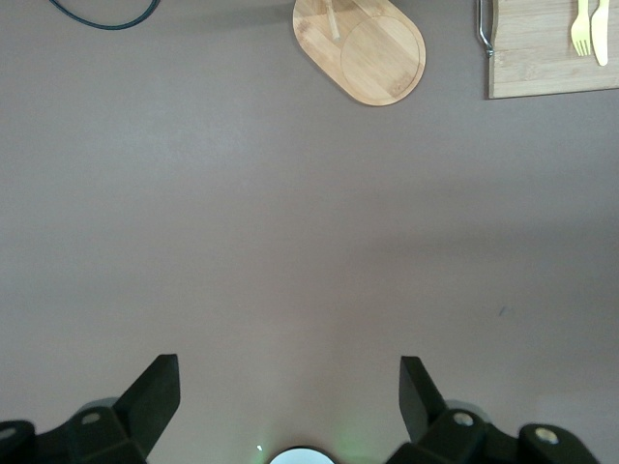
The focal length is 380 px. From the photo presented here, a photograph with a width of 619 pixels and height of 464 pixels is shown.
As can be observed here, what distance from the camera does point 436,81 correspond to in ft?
1.899

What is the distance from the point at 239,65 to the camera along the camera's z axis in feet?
1.901

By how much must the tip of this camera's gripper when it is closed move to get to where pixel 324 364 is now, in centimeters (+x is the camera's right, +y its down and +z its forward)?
(3.2, 17.3, 51.9)

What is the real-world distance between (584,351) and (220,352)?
0.659 metres

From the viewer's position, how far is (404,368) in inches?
5.65

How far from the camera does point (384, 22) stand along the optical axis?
55.3cm

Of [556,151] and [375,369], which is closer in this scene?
[556,151]

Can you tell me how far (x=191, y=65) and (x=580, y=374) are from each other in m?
0.860

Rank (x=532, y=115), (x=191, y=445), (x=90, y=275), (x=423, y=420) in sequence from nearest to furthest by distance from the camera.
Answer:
(x=423, y=420), (x=532, y=115), (x=90, y=275), (x=191, y=445)

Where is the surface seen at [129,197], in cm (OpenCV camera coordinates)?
(-30.7, -6.4, 62.5)

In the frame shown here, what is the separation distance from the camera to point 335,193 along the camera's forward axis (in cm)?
61.8

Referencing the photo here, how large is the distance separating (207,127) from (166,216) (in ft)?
0.537

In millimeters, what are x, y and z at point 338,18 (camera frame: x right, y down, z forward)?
(39, -324, 554)

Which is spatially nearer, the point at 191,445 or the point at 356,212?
the point at 356,212

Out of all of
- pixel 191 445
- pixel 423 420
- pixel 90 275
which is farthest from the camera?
pixel 191 445

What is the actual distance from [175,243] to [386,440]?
0.540 meters

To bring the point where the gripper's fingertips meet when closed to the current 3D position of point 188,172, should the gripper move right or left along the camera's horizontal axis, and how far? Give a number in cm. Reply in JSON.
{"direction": "left", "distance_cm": 19.4}

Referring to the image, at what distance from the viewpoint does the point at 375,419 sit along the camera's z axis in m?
0.705

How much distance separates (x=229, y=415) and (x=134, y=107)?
0.572 m

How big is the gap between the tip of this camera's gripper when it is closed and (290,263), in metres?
0.481

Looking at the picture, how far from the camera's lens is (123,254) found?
2.119 ft

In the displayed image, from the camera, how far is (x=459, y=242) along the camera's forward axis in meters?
0.631

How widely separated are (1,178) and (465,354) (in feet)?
2.810

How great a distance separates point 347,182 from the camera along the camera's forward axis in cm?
61.4

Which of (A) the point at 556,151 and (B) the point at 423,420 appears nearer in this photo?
(B) the point at 423,420

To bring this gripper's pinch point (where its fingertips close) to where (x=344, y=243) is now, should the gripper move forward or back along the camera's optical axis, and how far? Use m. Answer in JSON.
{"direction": "forward", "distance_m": 0.471}

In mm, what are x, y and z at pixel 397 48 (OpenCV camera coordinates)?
(127, -282, 561)
